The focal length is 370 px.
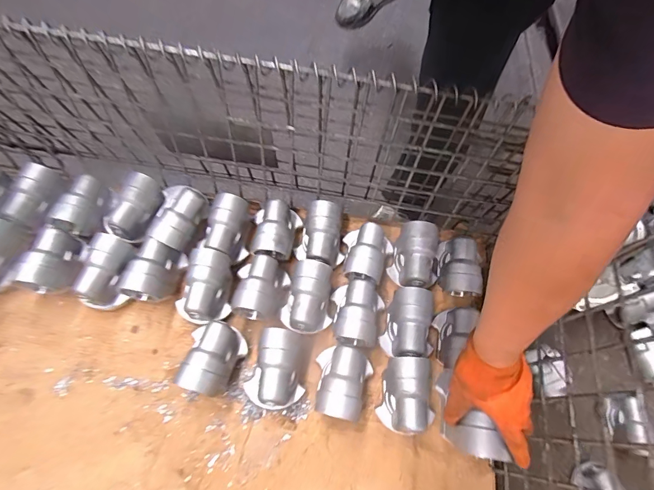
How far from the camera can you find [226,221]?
0.74 metres

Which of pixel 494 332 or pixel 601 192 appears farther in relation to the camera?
pixel 494 332

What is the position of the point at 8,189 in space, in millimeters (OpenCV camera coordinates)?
(-661, -115, 775)

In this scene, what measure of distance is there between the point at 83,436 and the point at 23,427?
104mm

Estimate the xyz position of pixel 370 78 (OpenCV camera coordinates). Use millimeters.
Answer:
(60, -229, 513)

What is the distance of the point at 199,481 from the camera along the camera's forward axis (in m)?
0.60

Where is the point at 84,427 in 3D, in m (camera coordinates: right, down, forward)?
(-0.410, 0.310, 0.633)

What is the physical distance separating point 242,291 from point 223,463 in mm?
283

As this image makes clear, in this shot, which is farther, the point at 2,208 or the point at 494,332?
the point at 2,208

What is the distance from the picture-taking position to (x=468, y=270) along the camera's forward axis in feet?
2.33

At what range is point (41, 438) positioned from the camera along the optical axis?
24.45 inches

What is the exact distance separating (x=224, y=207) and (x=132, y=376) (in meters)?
0.35

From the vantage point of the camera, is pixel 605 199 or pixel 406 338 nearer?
pixel 605 199

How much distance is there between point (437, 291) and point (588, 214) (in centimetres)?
52.6

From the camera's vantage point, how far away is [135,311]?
71.5 centimetres

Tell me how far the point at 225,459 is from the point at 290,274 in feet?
1.10

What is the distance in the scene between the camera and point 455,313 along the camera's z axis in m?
0.70

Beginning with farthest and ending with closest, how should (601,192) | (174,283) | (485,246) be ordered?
(485,246)
(174,283)
(601,192)

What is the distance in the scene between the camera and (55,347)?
2.275ft

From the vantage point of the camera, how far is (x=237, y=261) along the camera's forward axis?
0.74 meters

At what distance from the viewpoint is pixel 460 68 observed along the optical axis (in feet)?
2.11

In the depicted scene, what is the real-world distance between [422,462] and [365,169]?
553 millimetres

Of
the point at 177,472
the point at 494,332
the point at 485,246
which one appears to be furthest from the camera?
the point at 485,246
